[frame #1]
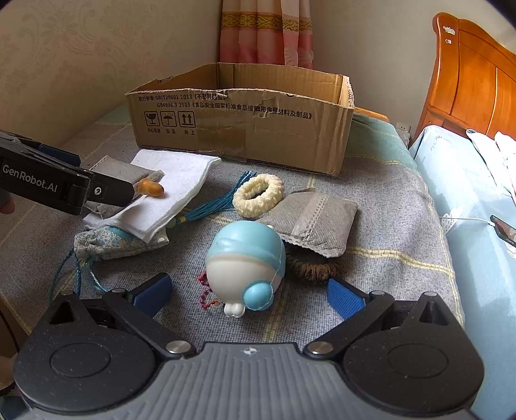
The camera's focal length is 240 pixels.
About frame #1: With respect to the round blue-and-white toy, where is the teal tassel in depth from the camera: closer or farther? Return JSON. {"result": "farther"}
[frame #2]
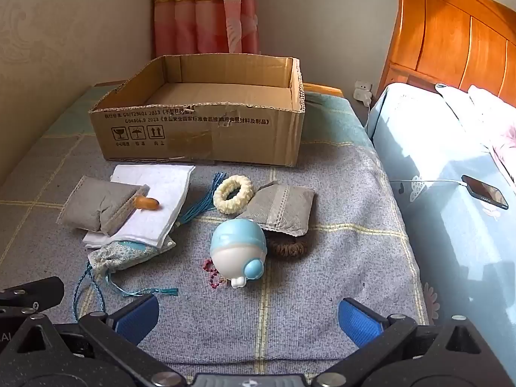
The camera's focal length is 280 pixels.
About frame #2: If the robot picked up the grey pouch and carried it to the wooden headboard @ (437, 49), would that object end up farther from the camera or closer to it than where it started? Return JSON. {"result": "farther"}
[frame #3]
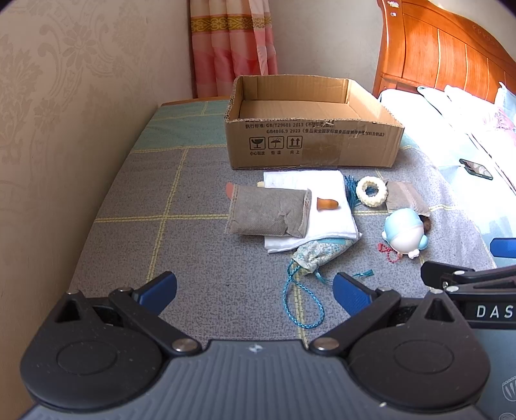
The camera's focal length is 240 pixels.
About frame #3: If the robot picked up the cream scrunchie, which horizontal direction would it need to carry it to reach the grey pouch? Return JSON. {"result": "left"}
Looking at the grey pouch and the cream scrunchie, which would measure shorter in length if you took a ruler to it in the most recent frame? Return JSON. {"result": "cream scrunchie"}
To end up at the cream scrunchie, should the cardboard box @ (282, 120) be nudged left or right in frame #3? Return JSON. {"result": "right"}
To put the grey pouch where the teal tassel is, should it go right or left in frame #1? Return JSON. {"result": "left"}
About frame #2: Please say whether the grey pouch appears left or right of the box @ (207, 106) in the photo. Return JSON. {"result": "left"}
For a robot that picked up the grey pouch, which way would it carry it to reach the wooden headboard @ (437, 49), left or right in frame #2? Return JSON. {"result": "right"}
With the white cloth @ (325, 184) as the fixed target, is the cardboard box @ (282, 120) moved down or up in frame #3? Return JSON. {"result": "down"}
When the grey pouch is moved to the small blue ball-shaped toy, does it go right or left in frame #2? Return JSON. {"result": "right"}
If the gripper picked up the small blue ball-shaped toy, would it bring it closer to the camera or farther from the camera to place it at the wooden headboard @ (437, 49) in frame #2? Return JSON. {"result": "farther"}
